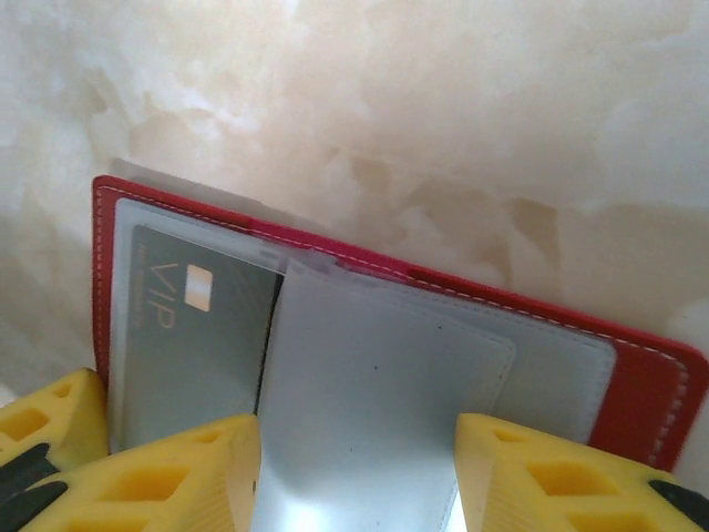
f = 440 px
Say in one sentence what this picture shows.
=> An open red card holder with clear plastic sleeves and a dark card inside lies on a marbled surface, with yellow gripper fingers at the bottom of the view.
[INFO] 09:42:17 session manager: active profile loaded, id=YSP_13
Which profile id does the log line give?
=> YSP_13
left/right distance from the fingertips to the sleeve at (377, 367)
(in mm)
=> Right 5 millimeters
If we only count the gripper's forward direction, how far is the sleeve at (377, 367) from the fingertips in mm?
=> Approx. 13 millimeters
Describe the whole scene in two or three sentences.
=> A red card holder with pale stitching lies open on a beige, marble-patterned surface. A dark card marked VIP sits in a clear sleeve on the left, and more see-through sleeves lie to its right. Yellow gripper fingers with black parts reach in from the bottom of the picture.
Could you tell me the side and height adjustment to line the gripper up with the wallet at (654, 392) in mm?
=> Right 56 millimeters and up 17 millimeters
